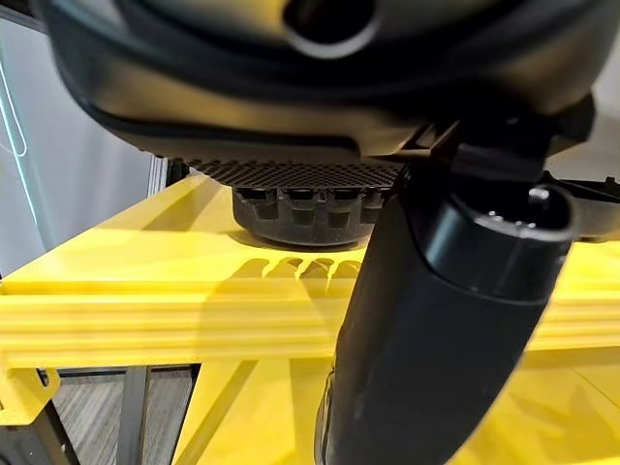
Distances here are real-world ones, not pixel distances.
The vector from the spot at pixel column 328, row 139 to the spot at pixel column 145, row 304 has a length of 12.0 centimetres.
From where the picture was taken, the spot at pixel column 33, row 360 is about 14.4 centimetres away.
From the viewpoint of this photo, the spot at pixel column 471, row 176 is 6.0 centimetres away.
